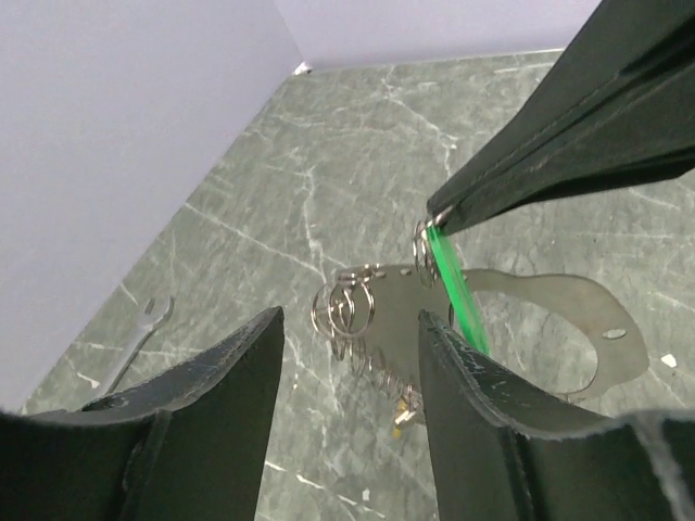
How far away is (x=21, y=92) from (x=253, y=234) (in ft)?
0.973

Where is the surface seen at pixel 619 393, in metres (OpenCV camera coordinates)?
(0.196, 0.096, 0.326)

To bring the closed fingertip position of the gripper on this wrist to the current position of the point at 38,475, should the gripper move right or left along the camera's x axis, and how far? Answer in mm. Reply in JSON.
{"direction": "left", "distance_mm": 30}

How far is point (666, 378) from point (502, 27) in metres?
0.556

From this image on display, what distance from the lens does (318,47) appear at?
0.857 metres

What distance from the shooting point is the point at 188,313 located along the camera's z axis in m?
0.558

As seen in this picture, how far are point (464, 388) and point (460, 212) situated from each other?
63mm

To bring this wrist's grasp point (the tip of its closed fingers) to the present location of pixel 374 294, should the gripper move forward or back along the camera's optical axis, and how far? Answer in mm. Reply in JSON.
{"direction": "forward", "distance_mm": 27}

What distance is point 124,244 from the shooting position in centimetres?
65.6

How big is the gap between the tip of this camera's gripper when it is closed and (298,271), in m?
0.385

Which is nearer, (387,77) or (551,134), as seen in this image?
(551,134)

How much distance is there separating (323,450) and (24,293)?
16.35 inches

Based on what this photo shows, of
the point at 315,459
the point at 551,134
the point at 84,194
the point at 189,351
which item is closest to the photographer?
the point at 551,134

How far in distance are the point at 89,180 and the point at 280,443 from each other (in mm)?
424

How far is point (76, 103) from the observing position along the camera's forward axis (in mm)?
583

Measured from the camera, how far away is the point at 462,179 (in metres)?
0.130

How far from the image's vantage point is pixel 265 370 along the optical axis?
0.121 meters

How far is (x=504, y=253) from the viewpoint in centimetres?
43.9

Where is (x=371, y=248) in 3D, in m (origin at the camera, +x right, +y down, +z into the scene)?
(0.027, -0.014, 0.511)

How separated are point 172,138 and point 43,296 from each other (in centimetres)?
27.5

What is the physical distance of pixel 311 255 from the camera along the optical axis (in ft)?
1.768

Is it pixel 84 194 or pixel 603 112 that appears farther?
pixel 84 194

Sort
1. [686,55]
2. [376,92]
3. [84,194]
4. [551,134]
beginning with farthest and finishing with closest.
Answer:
[376,92], [84,194], [551,134], [686,55]

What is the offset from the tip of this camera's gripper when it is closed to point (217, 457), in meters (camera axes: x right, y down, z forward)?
(-0.024, 0.017, -0.065)

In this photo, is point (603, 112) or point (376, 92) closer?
point (603, 112)

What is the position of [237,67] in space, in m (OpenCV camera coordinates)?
(-0.179, -0.315, 0.775)

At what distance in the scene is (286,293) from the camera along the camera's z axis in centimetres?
51.6
